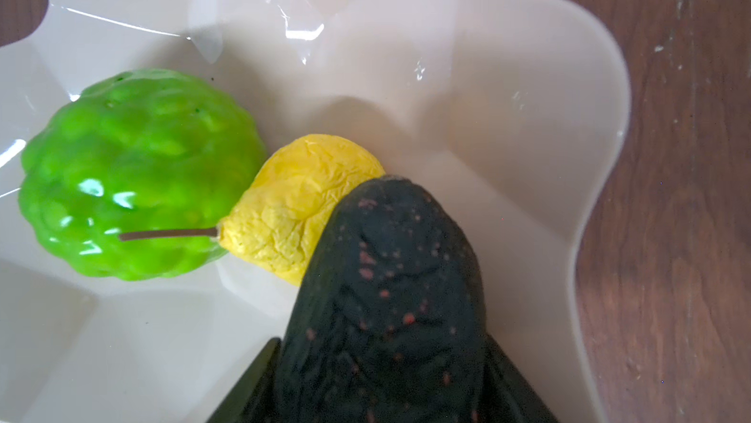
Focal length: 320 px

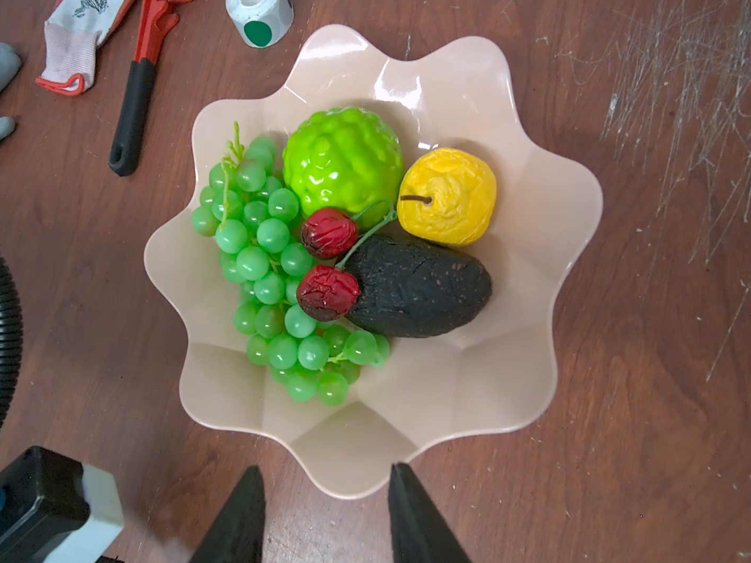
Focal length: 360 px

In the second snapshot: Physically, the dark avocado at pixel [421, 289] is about three inches in length.
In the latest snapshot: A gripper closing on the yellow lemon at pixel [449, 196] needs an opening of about two inches.
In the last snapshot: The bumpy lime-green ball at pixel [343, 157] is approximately three inches in width.
